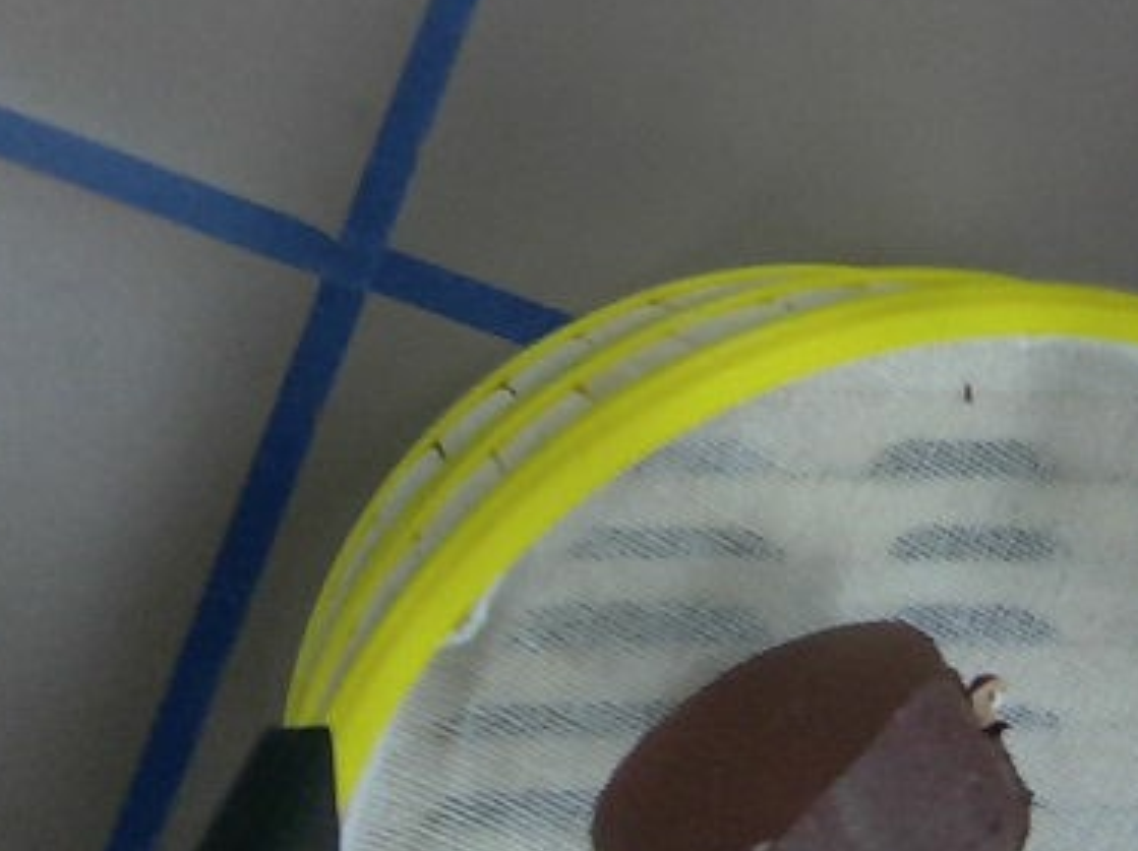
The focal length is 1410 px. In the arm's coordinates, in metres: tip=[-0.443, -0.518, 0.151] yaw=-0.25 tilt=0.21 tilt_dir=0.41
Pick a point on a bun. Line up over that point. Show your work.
Bun: at (822, 809)
Going straight down, the gripper lands at: (654, 615)
Gap right in the image ≈ 0.018 m
Gap up in the image ≈ -0.020 m
Image right, in the arm's axes = (cos(yaw), sin(yaw)) = (cos(-0.25), sin(-0.25)) = (0.969, -0.247)
Image up, in the arm's axes = (-sin(yaw), cos(yaw)) = (0.247, 0.969)
Move = gap right · image right + gap up · image up = 0.018 · (0.969, -0.247) + (-0.020) · (0.247, 0.969) = (0.013, -0.024) m
Target = tip + move = (-0.443, -0.518) + (0.013, -0.024) = (-0.430, -0.542) m
Length of the move = √(0.013² + (-0.024)²) = 0.027 m
Lined up before moving (within 0.02 m)? 0.027 ≥ 0.02, so no
